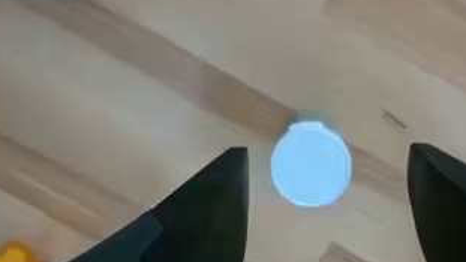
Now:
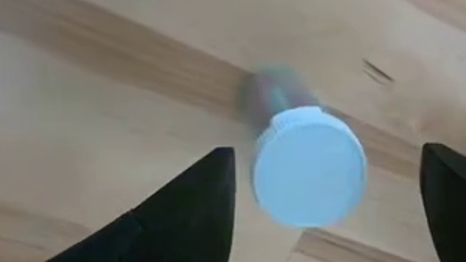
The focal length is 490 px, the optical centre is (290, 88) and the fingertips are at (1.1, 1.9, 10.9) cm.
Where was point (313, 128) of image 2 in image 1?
[316, 131]
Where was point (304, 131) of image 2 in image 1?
[306, 136]
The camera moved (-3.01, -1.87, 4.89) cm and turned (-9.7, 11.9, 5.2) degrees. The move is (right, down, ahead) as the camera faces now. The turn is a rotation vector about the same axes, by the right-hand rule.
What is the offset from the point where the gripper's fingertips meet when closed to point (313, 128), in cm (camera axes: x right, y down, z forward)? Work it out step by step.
Match in image 1: (316, 131)
Lens distortion: small
Corrected for the turn = (316, 131) rotated by (9.7, -11.9, -5.2) degrees = (214, 50)
Disparity in x = 214 - 313 = -99 px
Pixels from centre = 214 - 290 = -76 px
Depth = (focal length × move right - pixels from centre × move ahead) / disparity = (490 × (-3.01) - (-76) × 4.89) / (-99) = (-1474.9 - (-371.64)) / (-99) = -1103.26 / (-99) = 11.1 cm
Right of the camera = (x - centre x) × depth / focal length = (313 - 290) × 11.1 / 490 = 0.5 cm
Down from the camera = (y - centre y) × depth / focal length = (128 - 88) × 11.1 / 490 = 0.9 cm
From the fingertips = (right, down, depth) - fingertips = (0.5, 0.9, 11.1) - (1.1, 1.9, 10.9) = (-0.6, -1.0, 0.2) cm
Between the fingers? maybe
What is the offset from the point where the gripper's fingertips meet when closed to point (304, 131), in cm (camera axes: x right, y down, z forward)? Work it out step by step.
Match in image 1: (306, 136)
Lens distortion: small
Corrected for the turn = (306, 136) rotated by (9.7, -11.9, -5.2) degrees = (204, 56)
Disparity in x = 204 - 304 = -100 px
Pixels from centre = 204 - 290 = -86 px
Depth = (focal length × move right - pixels from centre × move ahead) / disparity = (490 × (-3.01) - (-86) × 4.89) / (-100) = (-1474.9 - (-420.54)) / (-100) = -1054.36 / (-100) = 10.5 cm
Right of the camera = (x - centre x) × depth / focal length = (304 - 290) × 10.5 / 490 = 0.3 cm
Down from the camera = (y - centre y) × depth / focal length = (131 - 88) × 10.5 / 490 = 0.9 cm
From the fingertips = (right, down, depth) - fingertips = (0.3, 0.9, 10.5) - (1.1, 1.9, 10.9) = (-0.8, -1.0, -0.4) cm
Between the fingers? maybe
